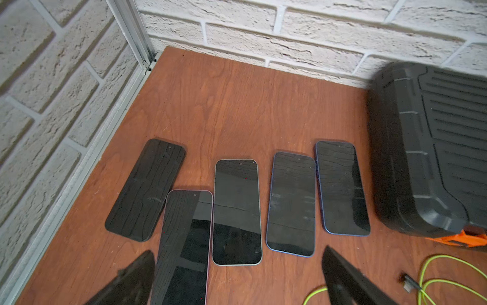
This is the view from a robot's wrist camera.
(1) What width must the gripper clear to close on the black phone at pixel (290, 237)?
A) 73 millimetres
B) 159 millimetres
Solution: A)
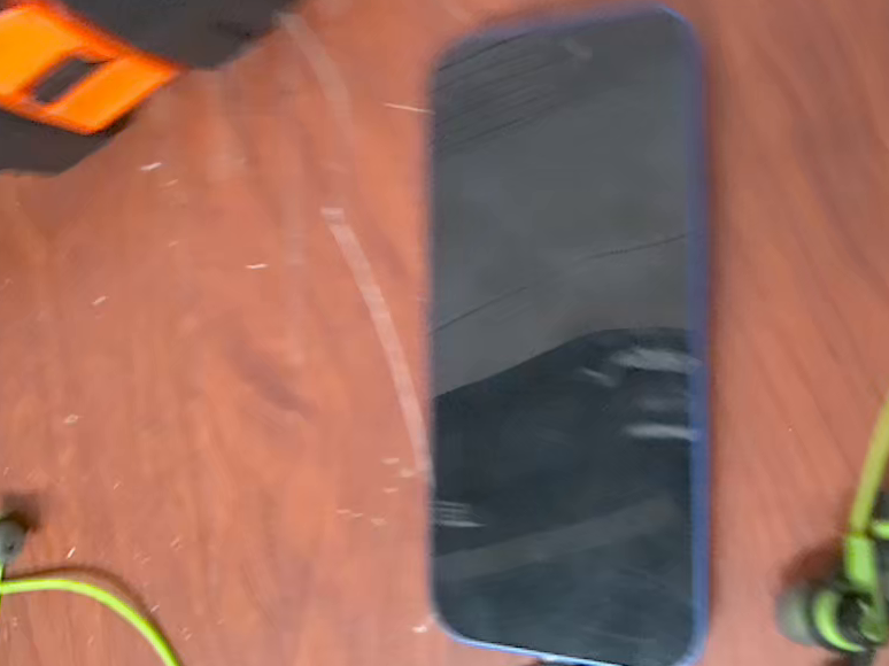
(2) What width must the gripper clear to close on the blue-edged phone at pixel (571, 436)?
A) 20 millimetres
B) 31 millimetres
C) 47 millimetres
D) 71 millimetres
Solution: D)
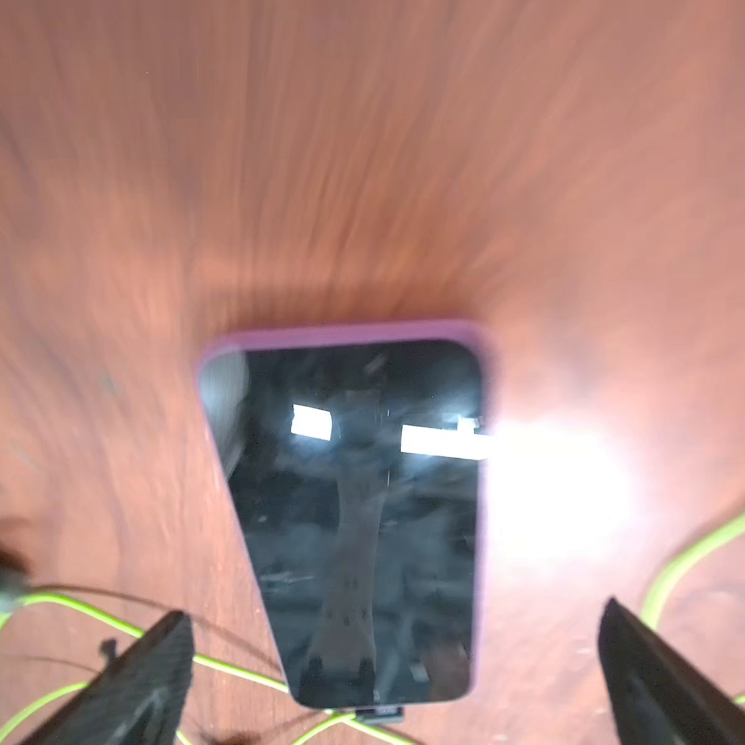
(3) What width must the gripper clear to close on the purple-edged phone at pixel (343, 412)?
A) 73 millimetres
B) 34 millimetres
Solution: A)
